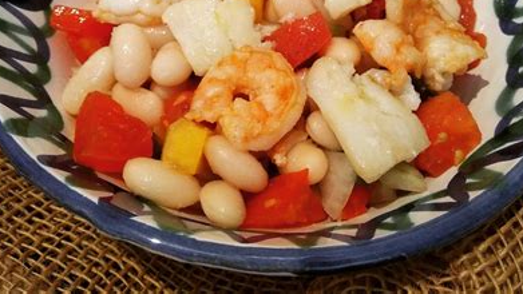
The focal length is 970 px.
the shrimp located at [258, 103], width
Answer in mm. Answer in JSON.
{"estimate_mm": 33}
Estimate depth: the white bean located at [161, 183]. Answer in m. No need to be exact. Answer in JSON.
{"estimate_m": 0.28}
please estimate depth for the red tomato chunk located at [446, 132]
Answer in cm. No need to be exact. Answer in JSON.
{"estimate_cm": 30}
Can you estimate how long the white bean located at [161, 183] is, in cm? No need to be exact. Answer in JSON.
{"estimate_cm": 2}
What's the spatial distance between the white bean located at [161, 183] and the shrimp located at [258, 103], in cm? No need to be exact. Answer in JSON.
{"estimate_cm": 4}
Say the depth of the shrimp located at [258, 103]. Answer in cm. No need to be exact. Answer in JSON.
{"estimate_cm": 28}
